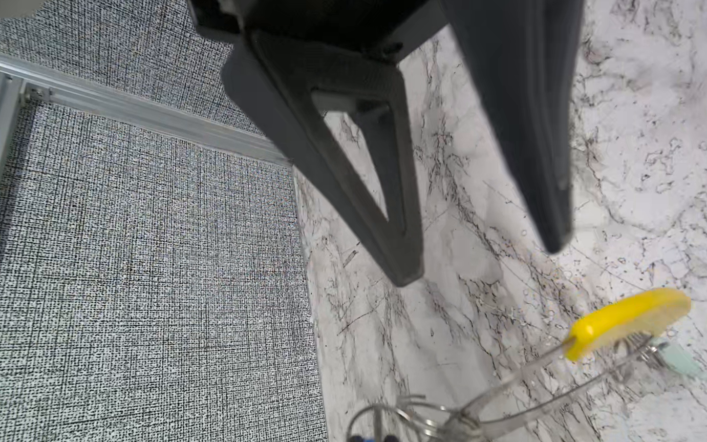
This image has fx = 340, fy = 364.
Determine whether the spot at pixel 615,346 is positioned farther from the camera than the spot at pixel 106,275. No.
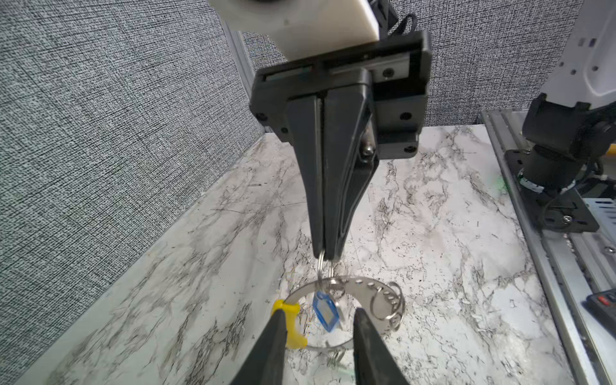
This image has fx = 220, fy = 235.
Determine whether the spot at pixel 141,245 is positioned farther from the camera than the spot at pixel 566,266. Yes.
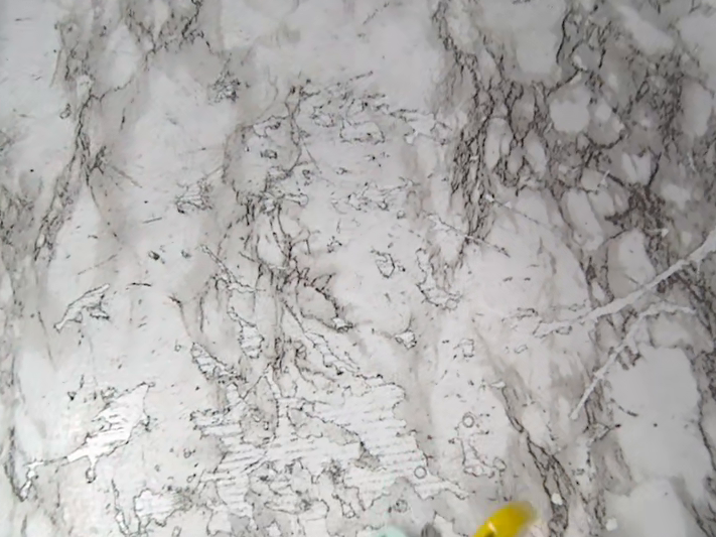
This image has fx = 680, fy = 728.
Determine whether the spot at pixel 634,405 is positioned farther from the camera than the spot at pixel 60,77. No.
